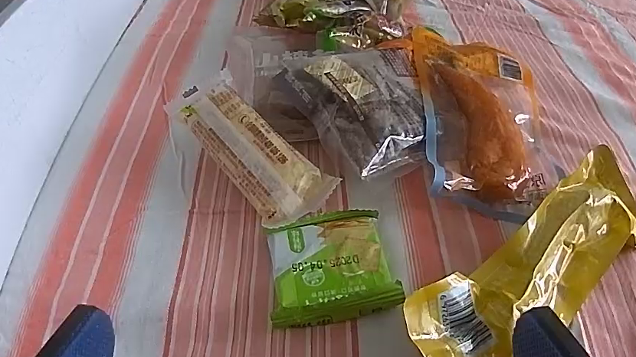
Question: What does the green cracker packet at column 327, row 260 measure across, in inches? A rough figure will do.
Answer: 2 in

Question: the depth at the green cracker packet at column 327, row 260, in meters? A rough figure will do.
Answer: 0.22 m

